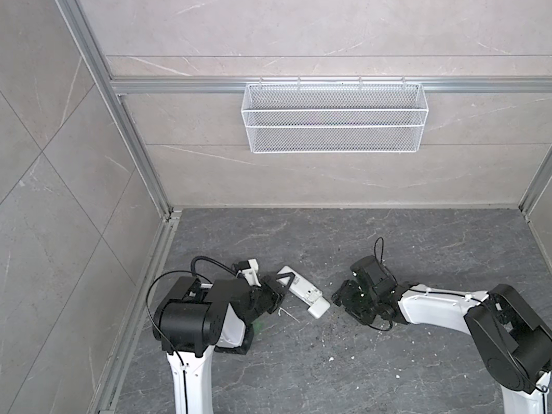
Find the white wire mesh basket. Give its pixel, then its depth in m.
(389, 120), 0.902 m
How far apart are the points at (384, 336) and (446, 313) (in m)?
0.357
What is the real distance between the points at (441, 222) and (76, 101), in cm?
101.7
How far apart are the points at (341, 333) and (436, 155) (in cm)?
58.5
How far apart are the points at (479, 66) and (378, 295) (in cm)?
60.7
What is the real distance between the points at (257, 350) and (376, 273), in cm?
36.9
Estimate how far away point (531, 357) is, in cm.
52.4
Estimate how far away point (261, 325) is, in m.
0.972
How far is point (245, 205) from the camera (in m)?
1.256
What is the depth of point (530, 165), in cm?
115.1
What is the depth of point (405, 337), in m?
0.949
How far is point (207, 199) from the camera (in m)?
1.243
